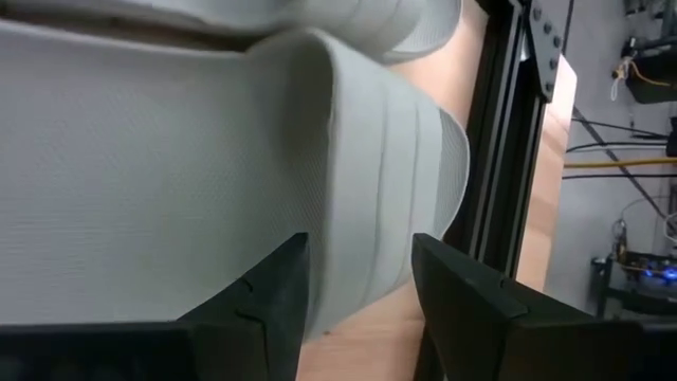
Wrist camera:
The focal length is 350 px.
Prompt: Distance between end-effector fingertips and the grey strap seen at 381,202 (centimetres)? Roughly is fine.
Response: 2

